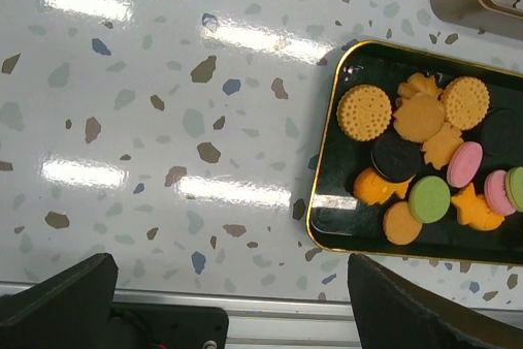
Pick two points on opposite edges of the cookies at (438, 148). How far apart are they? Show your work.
Actual size ≈ 3.8 cm
Edge pixels: (429, 162), (453, 128)
Apparent size = √((453 − 429)² + (162 − 128)²) = 42 px
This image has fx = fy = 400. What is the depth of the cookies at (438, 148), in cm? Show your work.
Depth = focal length × actual size ÷ apparent size = 400 × 3.8 ÷ 42 = 36.2 cm
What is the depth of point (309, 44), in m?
0.335
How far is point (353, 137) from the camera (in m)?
0.347
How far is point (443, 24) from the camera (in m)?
0.355
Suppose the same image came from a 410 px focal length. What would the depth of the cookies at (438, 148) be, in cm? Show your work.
Depth = focal length × actual size ÷ apparent size = 410 × 3.8 ÷ 42 = 37.1 cm
